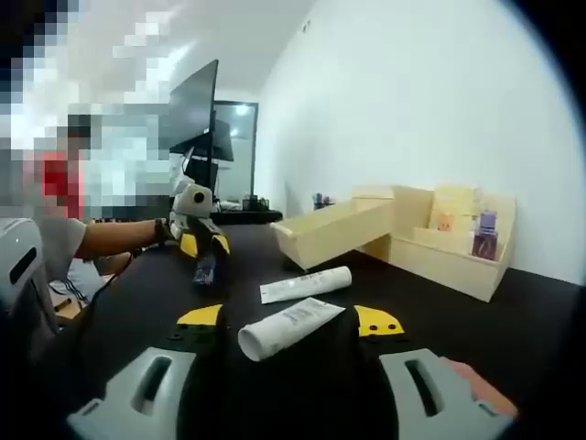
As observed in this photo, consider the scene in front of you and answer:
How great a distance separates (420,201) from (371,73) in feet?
1.89

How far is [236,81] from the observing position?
80.40 inches

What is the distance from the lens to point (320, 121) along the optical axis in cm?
95.8

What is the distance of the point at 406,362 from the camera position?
0.05 m

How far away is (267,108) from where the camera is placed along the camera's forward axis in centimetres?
195.9

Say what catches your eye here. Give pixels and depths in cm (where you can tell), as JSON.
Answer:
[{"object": "glass-fronted doorway", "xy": [237, 151]}, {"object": "dark monitor", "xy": [191, 114], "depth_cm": 66.9}, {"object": "black table", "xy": [550, 302]}]

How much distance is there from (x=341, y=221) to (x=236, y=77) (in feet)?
8.60

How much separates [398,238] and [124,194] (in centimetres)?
293.1

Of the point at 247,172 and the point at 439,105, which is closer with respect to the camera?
the point at 439,105

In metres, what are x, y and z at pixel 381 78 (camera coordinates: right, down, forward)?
(0.330, -0.518, 0.514)

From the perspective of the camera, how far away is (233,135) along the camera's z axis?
2.44 meters

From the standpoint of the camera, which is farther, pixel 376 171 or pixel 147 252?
pixel 376 171

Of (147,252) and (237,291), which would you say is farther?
(147,252)

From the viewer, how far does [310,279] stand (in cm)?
22.7

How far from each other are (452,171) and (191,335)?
1.804 ft

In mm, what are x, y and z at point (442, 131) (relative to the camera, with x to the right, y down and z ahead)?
(394, -230, 351)

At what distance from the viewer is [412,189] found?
329 millimetres

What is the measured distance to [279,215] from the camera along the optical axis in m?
1.55
